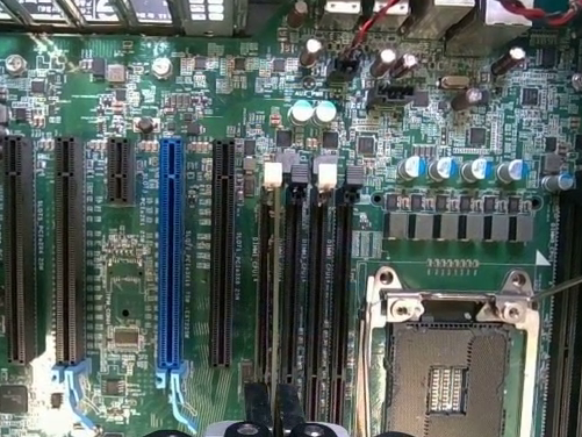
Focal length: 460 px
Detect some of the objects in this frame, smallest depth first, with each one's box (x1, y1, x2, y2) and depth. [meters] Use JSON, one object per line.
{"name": "cylindrical capacitor", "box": [490, 46, 526, 77], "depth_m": 0.170}
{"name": "cylindrical capacitor", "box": [389, 53, 418, 79], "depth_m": 0.171}
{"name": "cylindrical capacitor", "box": [369, 49, 397, 78], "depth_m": 0.171}
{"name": "black expansion slot", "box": [55, 137, 85, 365], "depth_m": 0.173}
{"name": "cylindrical capacitor", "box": [299, 37, 323, 69], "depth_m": 0.174}
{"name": "black expansion slot", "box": [107, 137, 136, 206], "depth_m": 0.175}
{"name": "black expansion slot", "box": [2, 136, 37, 365], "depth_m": 0.175}
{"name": "black expansion slot", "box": [209, 139, 236, 367], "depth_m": 0.177}
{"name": "cylindrical capacitor", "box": [460, 158, 489, 184], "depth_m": 0.177}
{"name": "cylindrical capacitor", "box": [496, 159, 525, 184], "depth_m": 0.178}
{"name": "cylindrical capacitor", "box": [397, 156, 425, 180], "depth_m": 0.178}
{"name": "cylindrical capacitor", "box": [541, 173, 575, 193], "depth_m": 0.179}

